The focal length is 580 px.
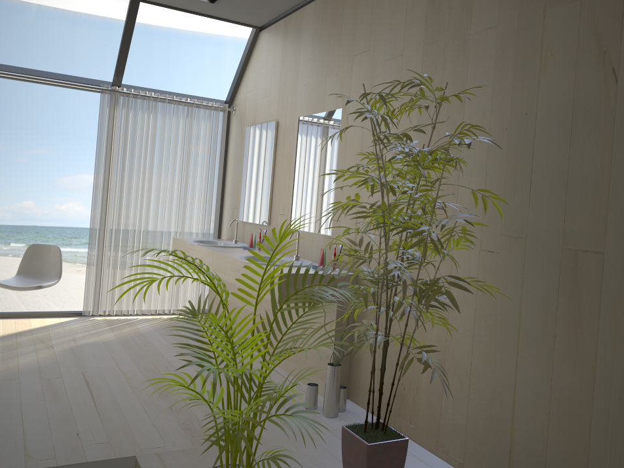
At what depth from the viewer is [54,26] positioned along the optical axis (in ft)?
46.4

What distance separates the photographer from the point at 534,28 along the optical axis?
96.3 inches

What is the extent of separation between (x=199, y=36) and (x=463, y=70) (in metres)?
13.7

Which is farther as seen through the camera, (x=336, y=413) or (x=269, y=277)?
(x=336, y=413)

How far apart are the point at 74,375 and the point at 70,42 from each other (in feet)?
42.3

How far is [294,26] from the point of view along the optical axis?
4.59m

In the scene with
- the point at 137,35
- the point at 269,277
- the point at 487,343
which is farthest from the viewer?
the point at 137,35

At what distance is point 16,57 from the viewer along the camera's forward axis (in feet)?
45.5

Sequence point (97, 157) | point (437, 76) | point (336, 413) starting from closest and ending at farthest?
point (437, 76) → point (336, 413) → point (97, 157)

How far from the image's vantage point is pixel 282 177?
15.2ft

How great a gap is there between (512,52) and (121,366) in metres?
3.09

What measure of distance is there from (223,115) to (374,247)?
284cm

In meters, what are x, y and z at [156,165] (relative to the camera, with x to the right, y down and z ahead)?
(-1.47, -0.64, 5.45)

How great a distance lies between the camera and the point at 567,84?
7.52ft

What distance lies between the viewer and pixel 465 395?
8.99 ft

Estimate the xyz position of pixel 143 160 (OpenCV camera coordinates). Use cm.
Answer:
(-157, -68, 539)

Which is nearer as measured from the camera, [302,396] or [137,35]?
[302,396]

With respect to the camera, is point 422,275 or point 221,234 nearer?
point 422,275

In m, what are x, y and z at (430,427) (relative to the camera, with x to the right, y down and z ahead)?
(0.59, 0.97, 2.95)

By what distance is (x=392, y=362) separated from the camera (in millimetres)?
3250

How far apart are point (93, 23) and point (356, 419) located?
14.1 m

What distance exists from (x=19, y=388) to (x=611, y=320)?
3.09m

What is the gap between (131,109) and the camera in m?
5.27
